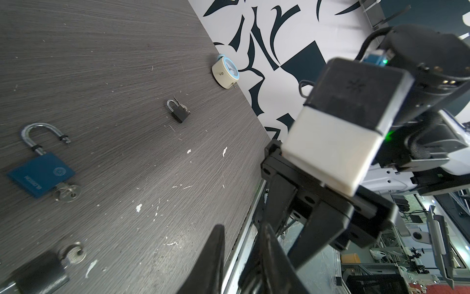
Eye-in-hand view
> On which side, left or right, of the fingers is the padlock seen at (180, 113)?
left
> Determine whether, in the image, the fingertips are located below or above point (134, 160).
below
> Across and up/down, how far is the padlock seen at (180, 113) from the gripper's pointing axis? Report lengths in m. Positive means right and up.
[-0.130, -0.026]
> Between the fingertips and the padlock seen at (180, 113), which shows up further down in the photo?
the fingertips
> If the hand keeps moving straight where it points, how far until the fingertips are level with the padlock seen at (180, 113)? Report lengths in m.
0.292
